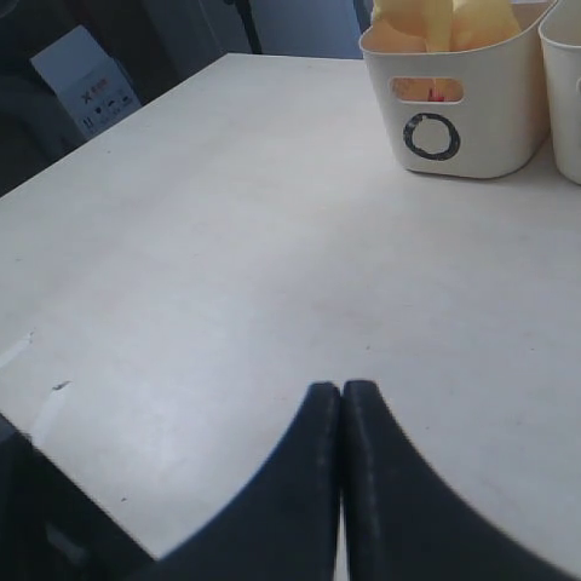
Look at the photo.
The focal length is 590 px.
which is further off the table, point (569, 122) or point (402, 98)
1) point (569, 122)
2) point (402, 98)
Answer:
2
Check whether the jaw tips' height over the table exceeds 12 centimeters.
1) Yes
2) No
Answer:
1
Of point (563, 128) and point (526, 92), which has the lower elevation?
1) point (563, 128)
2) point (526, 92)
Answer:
1
